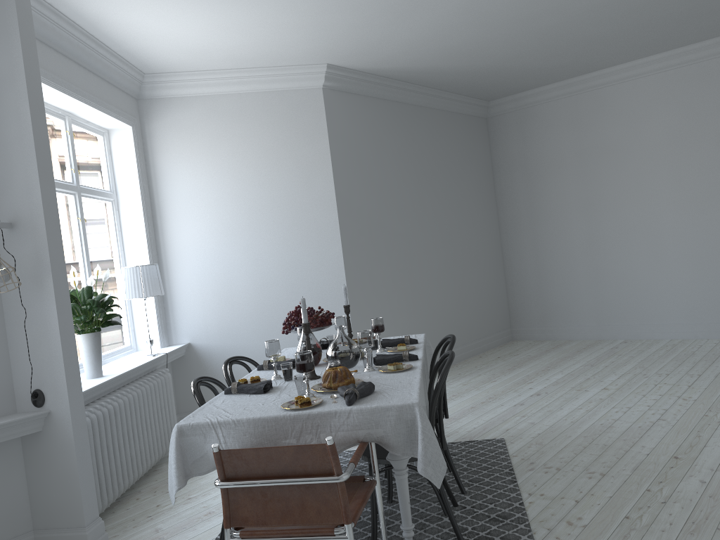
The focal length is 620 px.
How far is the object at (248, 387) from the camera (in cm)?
313.0
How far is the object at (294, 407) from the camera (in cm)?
271.8
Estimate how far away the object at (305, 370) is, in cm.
284.5
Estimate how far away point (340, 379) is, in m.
2.94
